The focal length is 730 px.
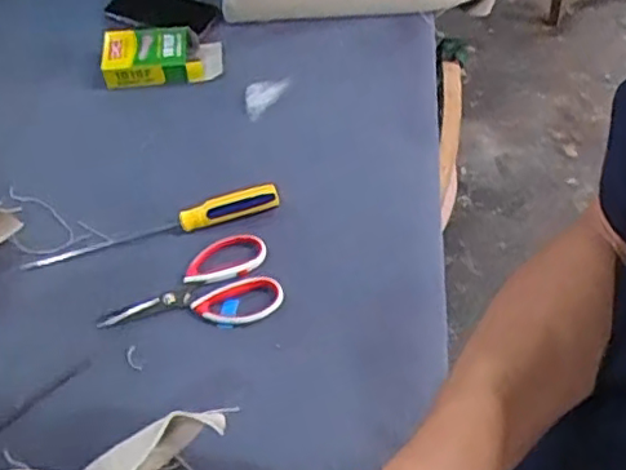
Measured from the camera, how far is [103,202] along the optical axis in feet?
3.50

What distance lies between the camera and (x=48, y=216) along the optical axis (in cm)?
83.9

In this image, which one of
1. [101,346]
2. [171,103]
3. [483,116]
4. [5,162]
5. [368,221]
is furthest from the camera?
[483,116]

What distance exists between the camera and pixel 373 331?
29.68 inches

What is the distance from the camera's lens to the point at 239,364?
0.73m

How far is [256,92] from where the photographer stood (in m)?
0.90

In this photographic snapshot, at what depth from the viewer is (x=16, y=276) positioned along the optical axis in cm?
80.5

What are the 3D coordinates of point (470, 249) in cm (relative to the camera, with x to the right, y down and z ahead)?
(35.3, 3.3, 163.0)

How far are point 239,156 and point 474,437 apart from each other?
0.67 metres

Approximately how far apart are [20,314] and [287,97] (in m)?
0.41

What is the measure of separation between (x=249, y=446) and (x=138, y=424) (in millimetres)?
118

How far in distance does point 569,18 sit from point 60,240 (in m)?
1.54

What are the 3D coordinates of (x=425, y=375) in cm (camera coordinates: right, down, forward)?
(11.2, 14.0, 72.7)

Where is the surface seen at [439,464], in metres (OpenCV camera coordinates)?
(0.047, 0.084, 0.267)

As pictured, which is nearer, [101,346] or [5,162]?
[101,346]

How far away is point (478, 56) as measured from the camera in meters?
1.93

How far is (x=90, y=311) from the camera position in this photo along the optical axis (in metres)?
0.78

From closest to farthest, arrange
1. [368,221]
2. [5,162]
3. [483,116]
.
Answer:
[368,221] → [5,162] → [483,116]

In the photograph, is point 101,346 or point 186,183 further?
point 186,183

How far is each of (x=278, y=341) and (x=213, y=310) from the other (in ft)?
0.25

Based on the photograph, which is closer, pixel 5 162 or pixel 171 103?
pixel 171 103

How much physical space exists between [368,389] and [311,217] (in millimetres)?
211

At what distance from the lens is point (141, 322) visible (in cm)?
76.1
